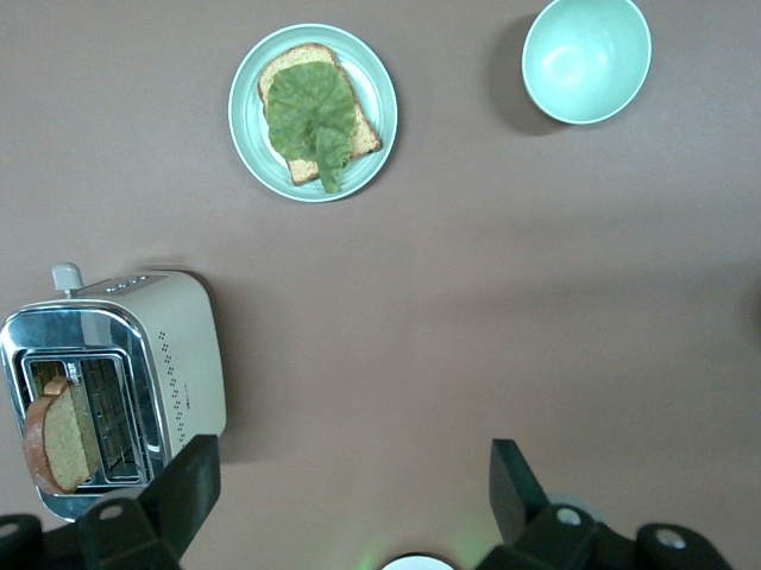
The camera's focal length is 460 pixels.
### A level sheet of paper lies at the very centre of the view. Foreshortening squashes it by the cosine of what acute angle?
13°

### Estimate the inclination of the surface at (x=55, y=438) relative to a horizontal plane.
89°

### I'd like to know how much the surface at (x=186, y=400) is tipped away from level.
89°

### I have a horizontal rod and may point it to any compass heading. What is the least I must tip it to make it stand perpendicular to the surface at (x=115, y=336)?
86°

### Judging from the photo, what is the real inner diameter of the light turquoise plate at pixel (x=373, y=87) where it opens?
18.9 centimeters

